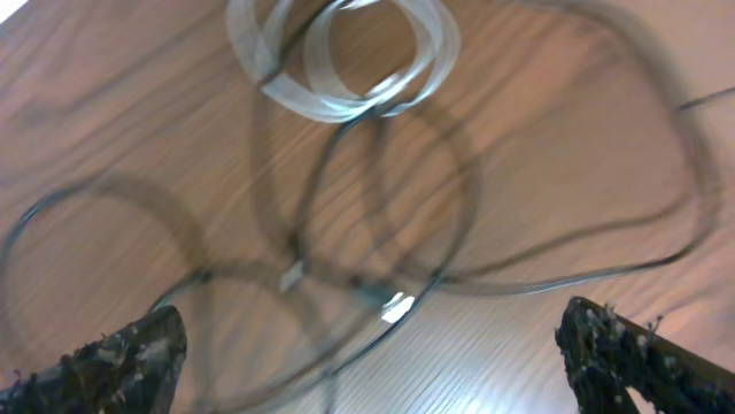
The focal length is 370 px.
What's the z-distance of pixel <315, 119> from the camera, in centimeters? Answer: ~29.0 cm
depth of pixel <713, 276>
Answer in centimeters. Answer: ~28.2 cm
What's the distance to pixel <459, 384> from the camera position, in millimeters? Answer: ~281 mm
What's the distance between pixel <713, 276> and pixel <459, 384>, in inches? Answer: ~8.3 in
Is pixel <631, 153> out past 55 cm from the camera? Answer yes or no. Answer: No
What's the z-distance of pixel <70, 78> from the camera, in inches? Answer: ~11.6 in
